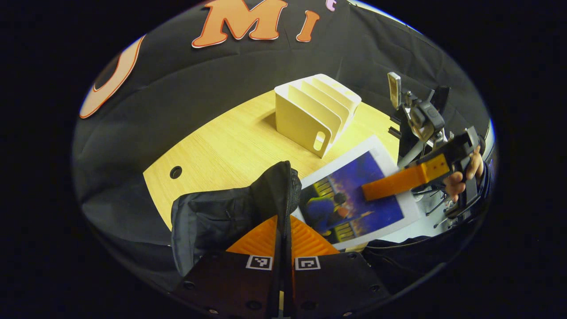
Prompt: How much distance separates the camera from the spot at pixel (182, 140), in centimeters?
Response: around 49.2 cm

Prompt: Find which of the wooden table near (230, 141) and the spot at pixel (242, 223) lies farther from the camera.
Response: the wooden table near (230, 141)

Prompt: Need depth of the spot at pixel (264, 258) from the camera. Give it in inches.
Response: around 2.7 in

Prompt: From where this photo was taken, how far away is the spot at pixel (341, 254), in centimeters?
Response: around 6.6 cm

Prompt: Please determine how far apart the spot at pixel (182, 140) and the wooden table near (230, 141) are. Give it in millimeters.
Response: around 238 mm

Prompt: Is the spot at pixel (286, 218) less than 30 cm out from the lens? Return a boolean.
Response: true

